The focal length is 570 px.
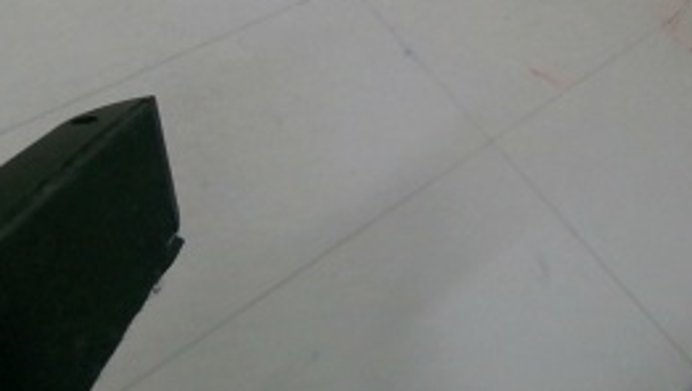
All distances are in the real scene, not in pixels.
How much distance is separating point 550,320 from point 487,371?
0.091ft

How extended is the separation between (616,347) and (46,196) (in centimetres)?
17.2

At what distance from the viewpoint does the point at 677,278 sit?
7.51 inches

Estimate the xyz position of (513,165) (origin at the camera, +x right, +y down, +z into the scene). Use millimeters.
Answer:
(62, -11, 205)

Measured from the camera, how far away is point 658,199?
204 mm

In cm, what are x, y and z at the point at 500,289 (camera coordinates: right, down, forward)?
(5.1, 3.1, 18.4)

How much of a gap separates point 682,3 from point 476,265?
6.91 inches

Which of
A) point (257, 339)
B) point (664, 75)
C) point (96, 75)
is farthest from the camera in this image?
point (664, 75)

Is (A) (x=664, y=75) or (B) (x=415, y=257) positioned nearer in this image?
(B) (x=415, y=257)

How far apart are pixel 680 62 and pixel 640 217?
0.09 metres

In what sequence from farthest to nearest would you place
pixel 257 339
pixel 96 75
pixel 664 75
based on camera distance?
1. pixel 664 75
2. pixel 96 75
3. pixel 257 339

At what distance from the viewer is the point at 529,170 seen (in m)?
0.20

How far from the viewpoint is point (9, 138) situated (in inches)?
7.61

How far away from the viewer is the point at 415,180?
0.20m

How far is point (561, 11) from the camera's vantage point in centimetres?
24.0

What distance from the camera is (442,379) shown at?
0.560 feet

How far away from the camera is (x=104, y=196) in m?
0.07

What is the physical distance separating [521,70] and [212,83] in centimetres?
12.0

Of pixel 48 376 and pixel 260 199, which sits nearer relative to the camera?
pixel 48 376

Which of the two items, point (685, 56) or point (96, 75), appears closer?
point (96, 75)

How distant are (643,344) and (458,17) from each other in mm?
145

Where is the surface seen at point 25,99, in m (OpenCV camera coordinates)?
(-0.104, -0.032, 0.200)

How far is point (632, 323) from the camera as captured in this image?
7.18 inches
